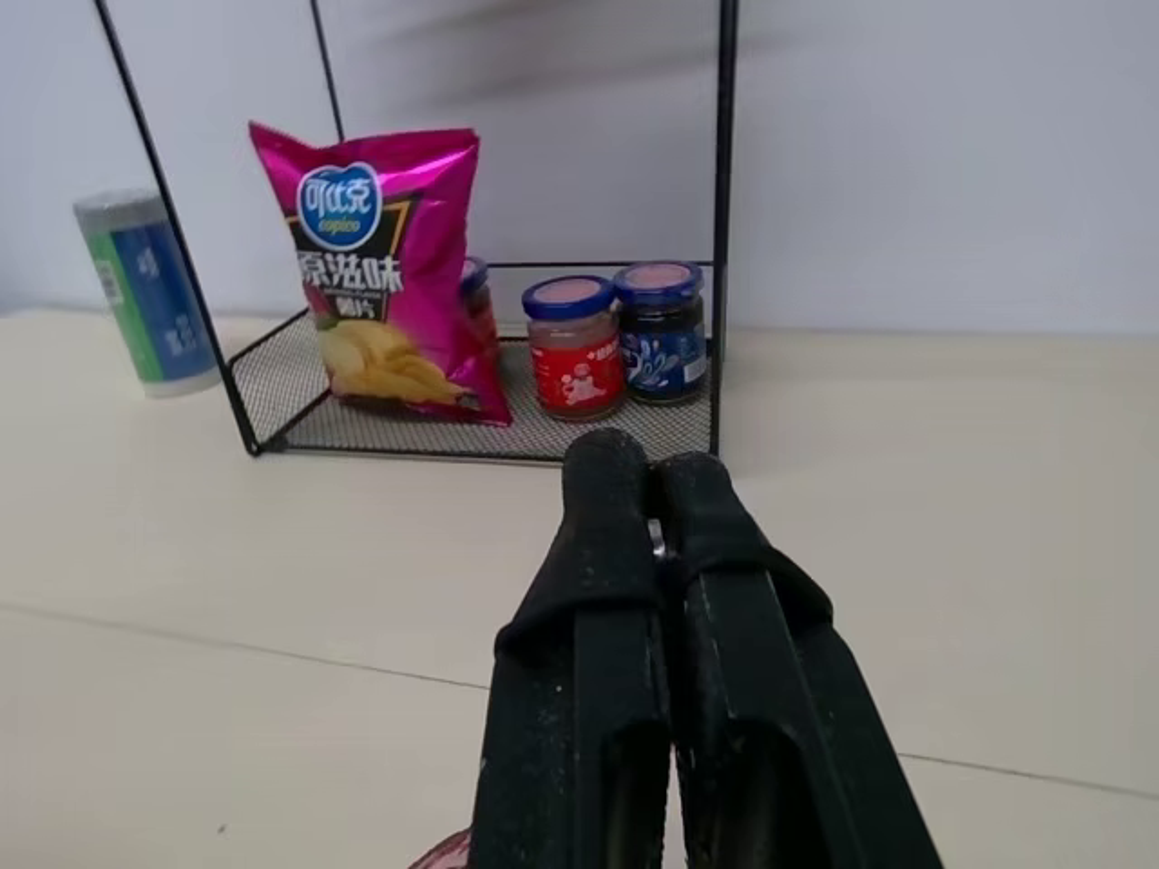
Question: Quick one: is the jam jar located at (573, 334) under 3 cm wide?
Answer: No.

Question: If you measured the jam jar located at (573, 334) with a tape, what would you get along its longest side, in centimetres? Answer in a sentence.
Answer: My estimate is 9.1 cm.

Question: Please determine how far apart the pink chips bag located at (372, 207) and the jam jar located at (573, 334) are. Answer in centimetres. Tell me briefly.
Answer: Best guess: 13.4 cm.

